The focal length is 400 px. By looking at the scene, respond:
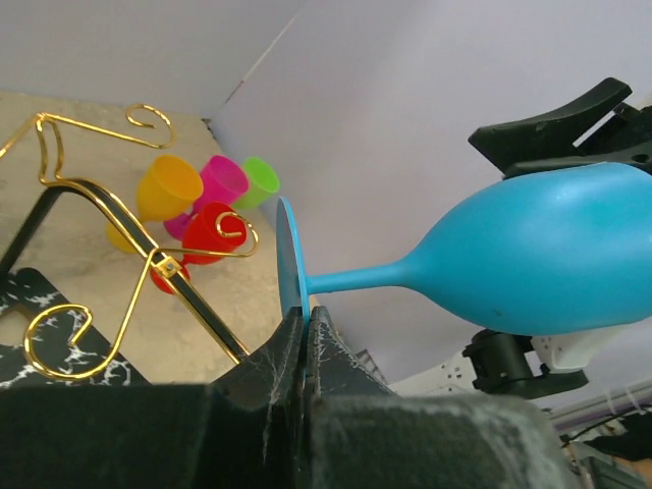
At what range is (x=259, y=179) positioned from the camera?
2.496 feet

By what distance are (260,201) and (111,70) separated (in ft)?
1.24

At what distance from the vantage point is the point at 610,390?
0.72 metres

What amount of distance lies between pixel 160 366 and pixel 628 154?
613mm

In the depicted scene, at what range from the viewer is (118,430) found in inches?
1.20

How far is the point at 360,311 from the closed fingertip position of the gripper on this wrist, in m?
0.83

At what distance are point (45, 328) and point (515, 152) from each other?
561 mm

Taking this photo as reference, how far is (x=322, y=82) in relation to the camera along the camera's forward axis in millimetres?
909

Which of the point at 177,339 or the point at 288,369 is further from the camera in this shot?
the point at 177,339

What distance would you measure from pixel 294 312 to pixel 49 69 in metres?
0.79

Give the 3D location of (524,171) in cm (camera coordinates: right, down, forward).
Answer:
(11.9, -4.7, 24.2)

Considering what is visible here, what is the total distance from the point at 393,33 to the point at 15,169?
722mm

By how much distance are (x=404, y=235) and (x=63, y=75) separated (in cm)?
72.2

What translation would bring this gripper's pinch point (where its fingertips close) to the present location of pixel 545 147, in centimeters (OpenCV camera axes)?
(17.2, -10.2, 15.1)

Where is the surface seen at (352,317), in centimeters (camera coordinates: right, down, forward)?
(5.4, 17.1, 98.2)

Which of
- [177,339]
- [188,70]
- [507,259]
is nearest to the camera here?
[507,259]

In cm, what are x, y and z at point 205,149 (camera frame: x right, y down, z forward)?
(-31.0, -24.3, 97.3)

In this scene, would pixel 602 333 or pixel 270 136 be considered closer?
pixel 602 333

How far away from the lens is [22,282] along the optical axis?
0.50 meters

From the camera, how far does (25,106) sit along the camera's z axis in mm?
665

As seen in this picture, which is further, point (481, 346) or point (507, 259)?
point (481, 346)

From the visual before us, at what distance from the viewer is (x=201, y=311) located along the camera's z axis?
1.161 ft

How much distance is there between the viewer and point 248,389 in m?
0.07

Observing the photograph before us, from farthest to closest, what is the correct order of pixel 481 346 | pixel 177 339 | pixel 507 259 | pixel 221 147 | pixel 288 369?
pixel 221 147
pixel 177 339
pixel 481 346
pixel 507 259
pixel 288 369

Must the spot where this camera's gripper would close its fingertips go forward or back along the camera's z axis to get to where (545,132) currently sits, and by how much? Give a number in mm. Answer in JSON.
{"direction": "forward", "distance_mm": 144}

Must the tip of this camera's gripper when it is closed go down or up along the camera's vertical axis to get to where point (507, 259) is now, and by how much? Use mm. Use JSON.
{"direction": "up", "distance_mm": 20}

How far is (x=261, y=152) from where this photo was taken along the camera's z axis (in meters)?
1.02
